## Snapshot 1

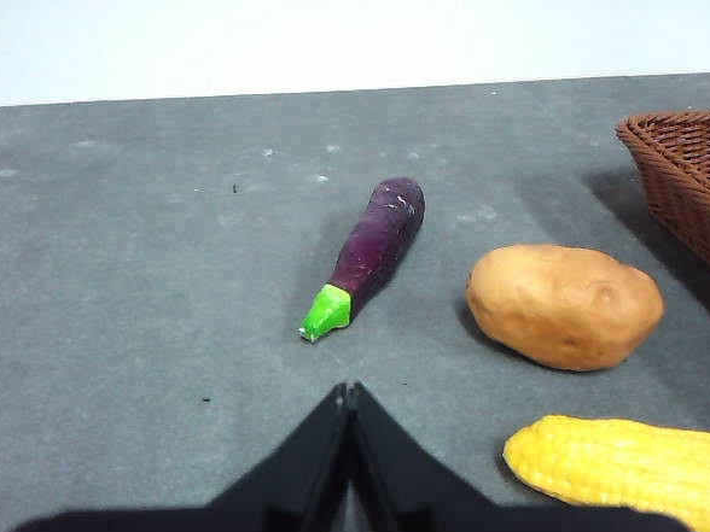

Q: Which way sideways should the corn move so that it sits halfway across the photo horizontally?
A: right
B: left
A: B: left
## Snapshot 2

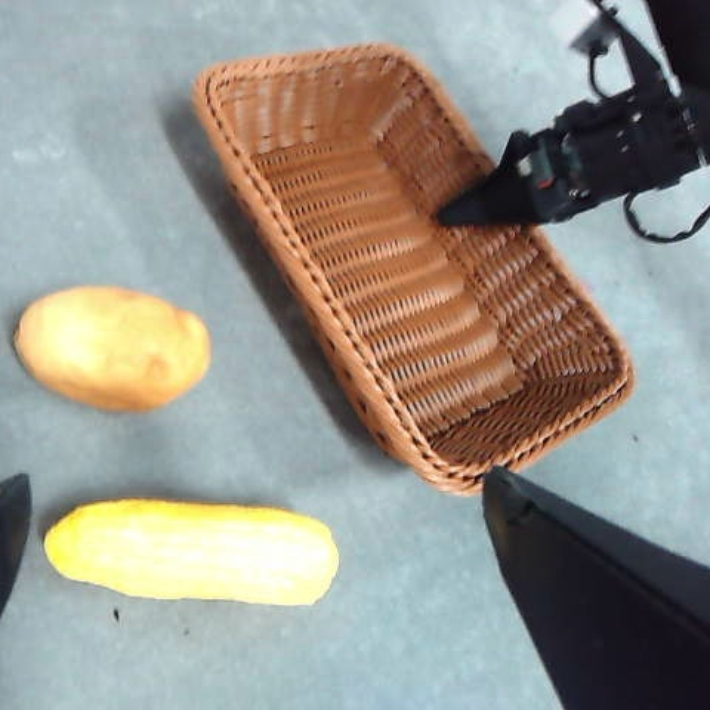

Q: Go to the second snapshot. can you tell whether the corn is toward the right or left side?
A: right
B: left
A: B: left
